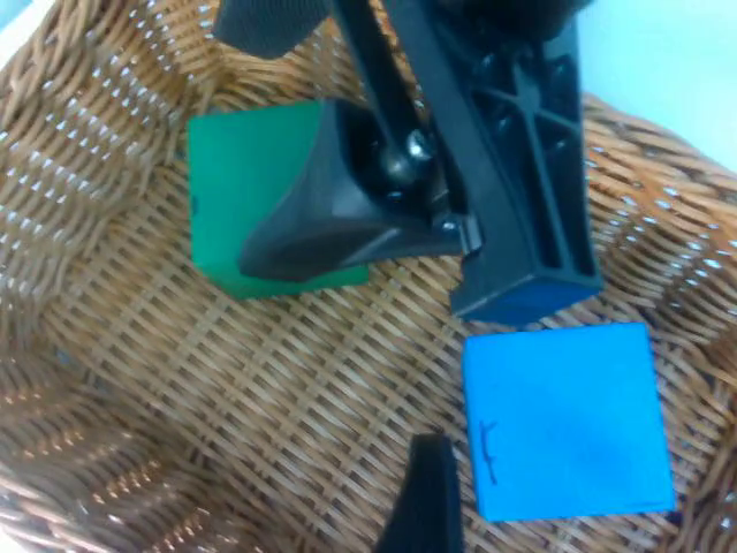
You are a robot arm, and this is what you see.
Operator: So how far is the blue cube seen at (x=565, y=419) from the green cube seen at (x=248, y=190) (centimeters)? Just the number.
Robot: 11.4
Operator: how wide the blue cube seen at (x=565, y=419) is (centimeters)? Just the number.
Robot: 5.1
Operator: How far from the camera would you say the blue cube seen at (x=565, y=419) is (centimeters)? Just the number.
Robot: 18.9
